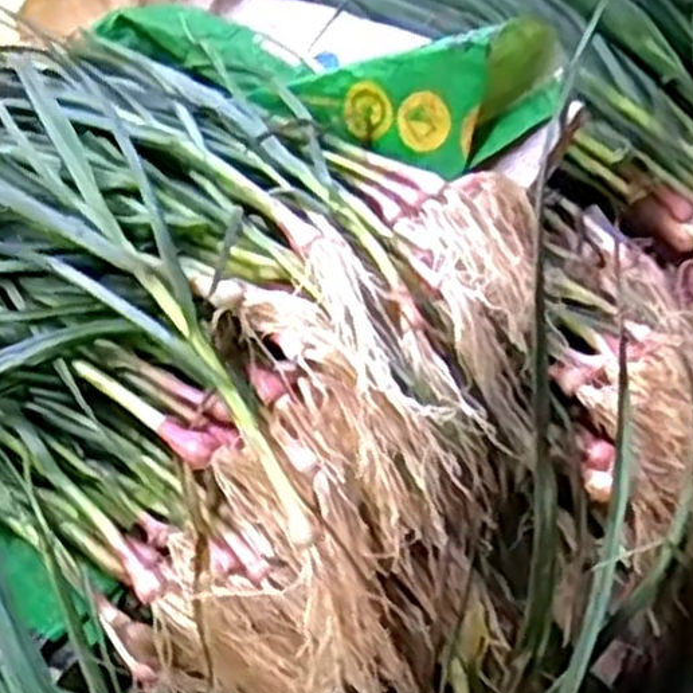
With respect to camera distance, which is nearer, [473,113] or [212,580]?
[212,580]

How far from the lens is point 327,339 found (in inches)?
19.40

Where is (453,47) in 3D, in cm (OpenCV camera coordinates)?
(5.9, -16.8, 59.9)

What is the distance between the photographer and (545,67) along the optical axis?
0.612m

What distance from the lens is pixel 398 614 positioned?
0.492 meters

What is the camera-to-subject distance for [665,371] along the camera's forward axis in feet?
1.753

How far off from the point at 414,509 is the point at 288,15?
1.607 feet

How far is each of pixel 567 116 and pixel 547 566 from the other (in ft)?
0.840

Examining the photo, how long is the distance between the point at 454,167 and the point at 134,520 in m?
0.283

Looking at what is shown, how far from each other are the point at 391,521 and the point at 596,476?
0.116 meters

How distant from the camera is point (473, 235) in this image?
0.570 metres

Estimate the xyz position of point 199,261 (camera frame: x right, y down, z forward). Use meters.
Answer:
(-0.076, -0.044, 0.526)

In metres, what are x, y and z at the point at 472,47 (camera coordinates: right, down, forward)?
(0.069, -0.167, 0.595)

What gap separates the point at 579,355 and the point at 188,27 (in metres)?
0.380

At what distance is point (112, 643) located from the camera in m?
0.467

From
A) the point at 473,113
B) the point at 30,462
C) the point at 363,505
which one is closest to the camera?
the point at 363,505

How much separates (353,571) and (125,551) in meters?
0.117

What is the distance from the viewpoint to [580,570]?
0.524 m

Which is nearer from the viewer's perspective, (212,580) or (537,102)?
(212,580)

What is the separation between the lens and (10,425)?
54.9 cm

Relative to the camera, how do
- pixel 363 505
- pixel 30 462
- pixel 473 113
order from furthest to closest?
pixel 473 113 > pixel 30 462 > pixel 363 505

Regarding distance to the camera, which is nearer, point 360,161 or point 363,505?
point 363,505

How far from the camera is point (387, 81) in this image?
2.064 ft
